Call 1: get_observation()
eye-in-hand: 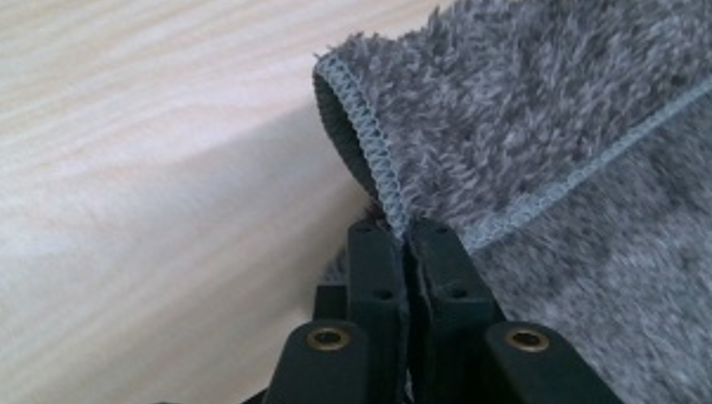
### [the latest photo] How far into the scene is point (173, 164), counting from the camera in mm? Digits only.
157

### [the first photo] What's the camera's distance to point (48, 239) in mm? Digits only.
138

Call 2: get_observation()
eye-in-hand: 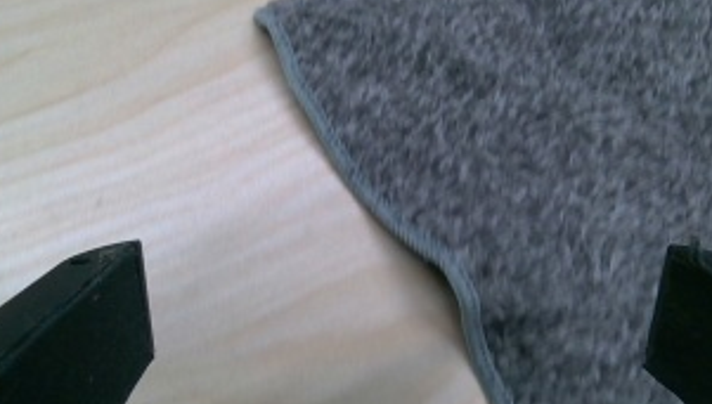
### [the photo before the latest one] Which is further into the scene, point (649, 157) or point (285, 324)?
point (649, 157)

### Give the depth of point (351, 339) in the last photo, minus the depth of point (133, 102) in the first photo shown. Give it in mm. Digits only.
-22

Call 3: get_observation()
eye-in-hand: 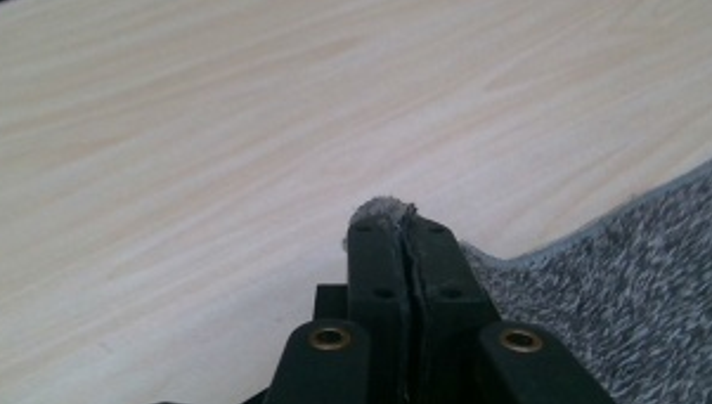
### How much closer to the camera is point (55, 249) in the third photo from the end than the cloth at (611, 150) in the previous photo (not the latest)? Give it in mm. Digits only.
48

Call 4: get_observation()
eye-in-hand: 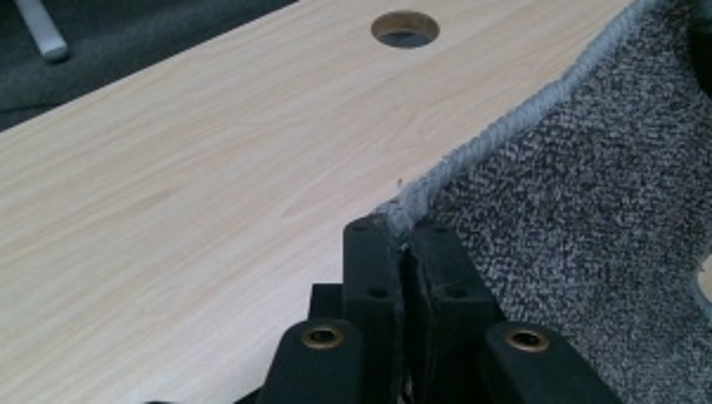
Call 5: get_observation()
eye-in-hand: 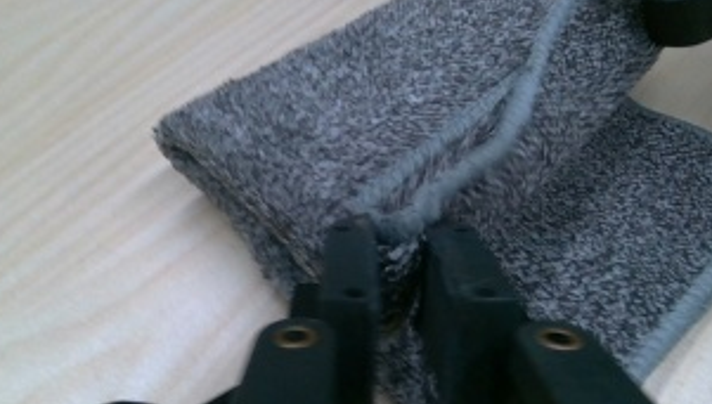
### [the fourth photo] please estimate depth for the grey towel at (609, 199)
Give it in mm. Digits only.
137

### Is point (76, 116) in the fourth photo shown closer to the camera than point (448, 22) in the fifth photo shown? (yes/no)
no

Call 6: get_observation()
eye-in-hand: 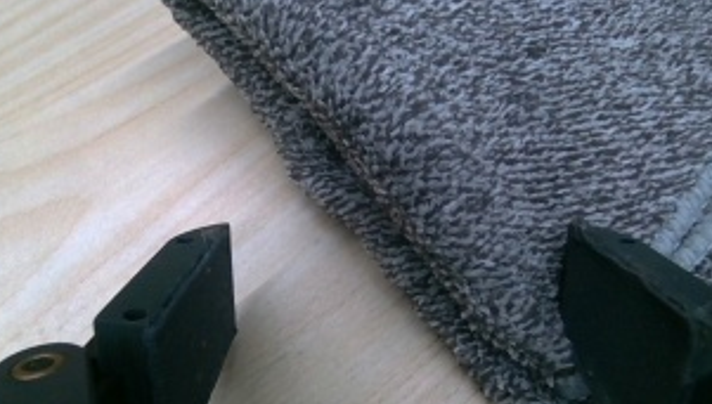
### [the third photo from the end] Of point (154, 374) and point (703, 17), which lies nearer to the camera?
point (703, 17)

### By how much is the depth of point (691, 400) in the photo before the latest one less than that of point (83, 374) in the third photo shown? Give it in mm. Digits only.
46

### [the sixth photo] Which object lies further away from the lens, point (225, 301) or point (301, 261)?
point (301, 261)

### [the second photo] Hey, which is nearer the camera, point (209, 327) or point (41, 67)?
point (209, 327)

